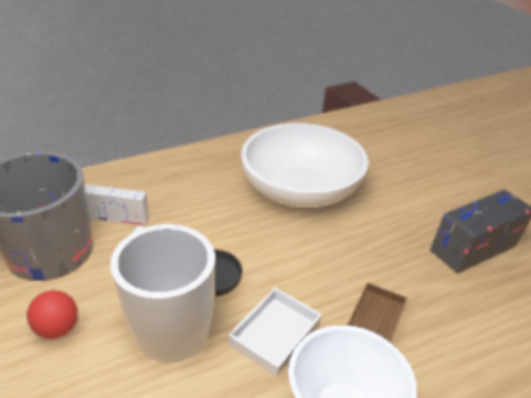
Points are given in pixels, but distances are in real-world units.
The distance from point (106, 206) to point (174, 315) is 204 millimetres.
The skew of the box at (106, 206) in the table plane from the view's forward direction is 84 deg.
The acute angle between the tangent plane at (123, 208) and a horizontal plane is 90 deg.
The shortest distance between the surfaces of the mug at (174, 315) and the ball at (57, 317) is 42 millimetres.
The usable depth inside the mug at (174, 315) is 81 millimetres.
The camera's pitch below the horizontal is 38 deg.
